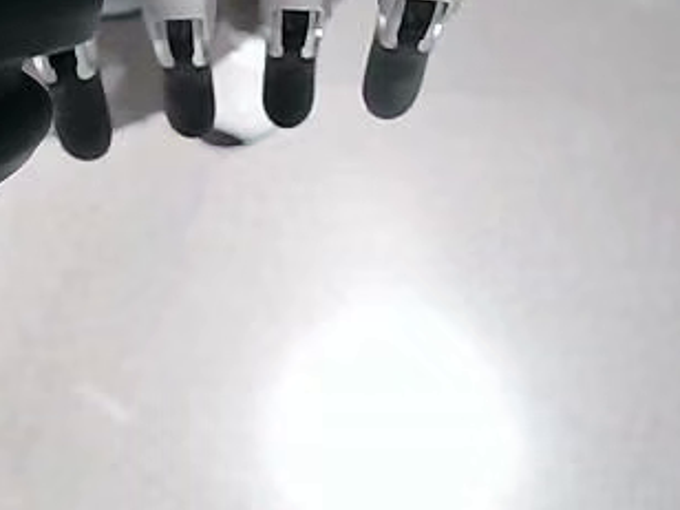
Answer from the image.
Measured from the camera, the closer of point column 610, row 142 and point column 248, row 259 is point column 248, row 259.
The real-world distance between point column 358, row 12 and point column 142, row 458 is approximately 0.507 m.
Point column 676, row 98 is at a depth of 0.788 m.
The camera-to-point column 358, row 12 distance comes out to 0.739 m.
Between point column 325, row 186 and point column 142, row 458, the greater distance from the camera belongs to point column 325, row 186.
